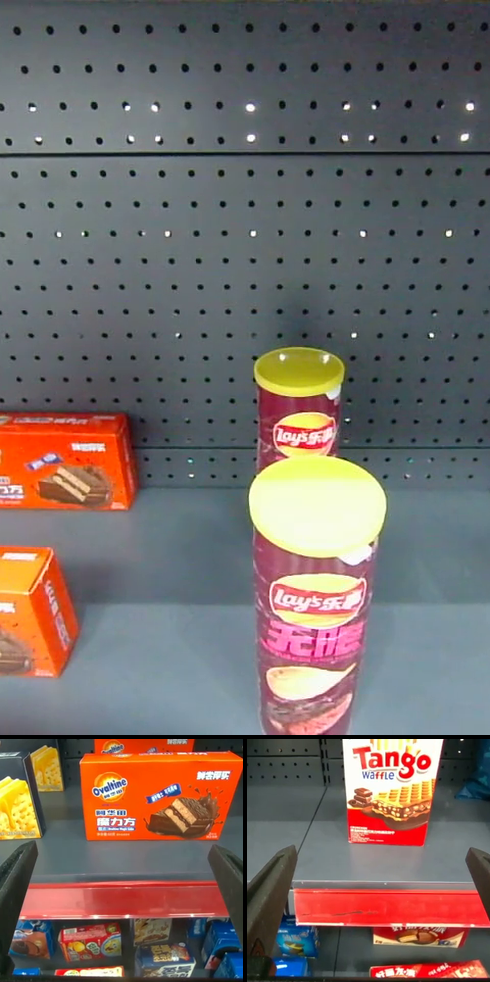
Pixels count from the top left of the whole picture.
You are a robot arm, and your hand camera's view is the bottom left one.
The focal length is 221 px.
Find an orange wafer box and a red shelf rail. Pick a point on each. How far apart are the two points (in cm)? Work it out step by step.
Orange wafer box: at (160, 796), depth: about 25.5 cm
Red shelf rail: at (112, 900), depth: about 23.7 cm
Gap in the image plane: about 12.9 cm
Depth gap = 25.5 - 23.7 = 1.8 cm
Total distance = sqrt(gap in the image plane^2 + depth gap^2) = sqrt(12.9^2 + 1.8^2) = 13.0 cm
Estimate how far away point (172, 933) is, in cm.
58.5
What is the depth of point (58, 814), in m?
0.359
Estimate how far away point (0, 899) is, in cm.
8.4
